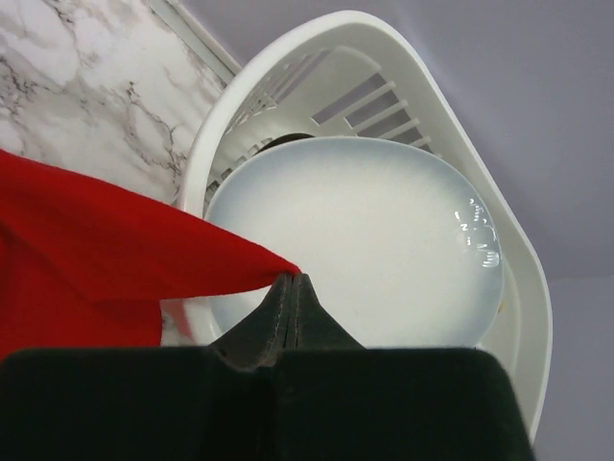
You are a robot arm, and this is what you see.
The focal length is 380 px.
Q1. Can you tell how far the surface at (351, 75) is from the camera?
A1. It's about 358 millimeters away.

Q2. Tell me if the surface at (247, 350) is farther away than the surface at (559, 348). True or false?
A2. false

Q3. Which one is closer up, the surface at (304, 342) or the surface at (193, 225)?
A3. The surface at (304, 342) is in front.

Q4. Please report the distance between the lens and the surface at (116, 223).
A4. Estimated at 163 millimeters.

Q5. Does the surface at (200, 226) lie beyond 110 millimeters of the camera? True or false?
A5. true

